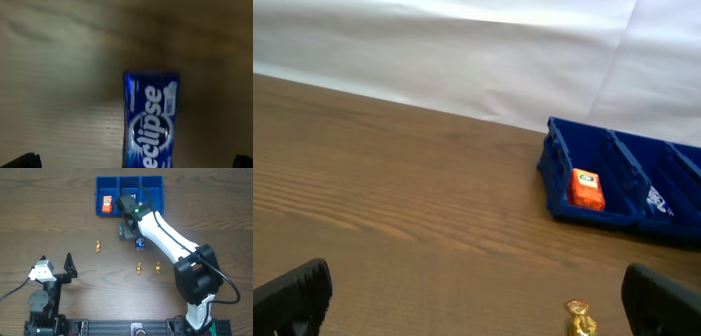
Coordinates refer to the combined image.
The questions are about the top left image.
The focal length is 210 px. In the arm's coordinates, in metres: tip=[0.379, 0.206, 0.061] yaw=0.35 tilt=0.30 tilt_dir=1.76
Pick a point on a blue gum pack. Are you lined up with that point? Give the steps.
Blue gum pack: at (150, 123)
Going straight down, the gripper lands at: (137, 122)
Gap right in the image: about 0.009 m
Gap up in the image: about 0.000 m
Image right, in the arm's axes = (cos(yaw), sin(yaw)) = (cos(0.35), sin(0.35)) = (0.939, 0.343)
Image up, in the arm's axes = (-sin(yaw), cos(yaw)) = (-0.343, 0.939)
Move = gap right * image right + gap up * image up = 0.009 * (0.939, 0.343) + 0.000 * (-0.343, 0.939) = (0.008, 0.003) m
Target = tip + move = (0.379, 0.206) + (0.008, 0.003) = (0.387, 0.209) m
Length of the move = sqrt(0.008^2 + 0.003^2) = 0.009 m
Lined up (within 0.02 m)? 0.009 < 0.02, so yes
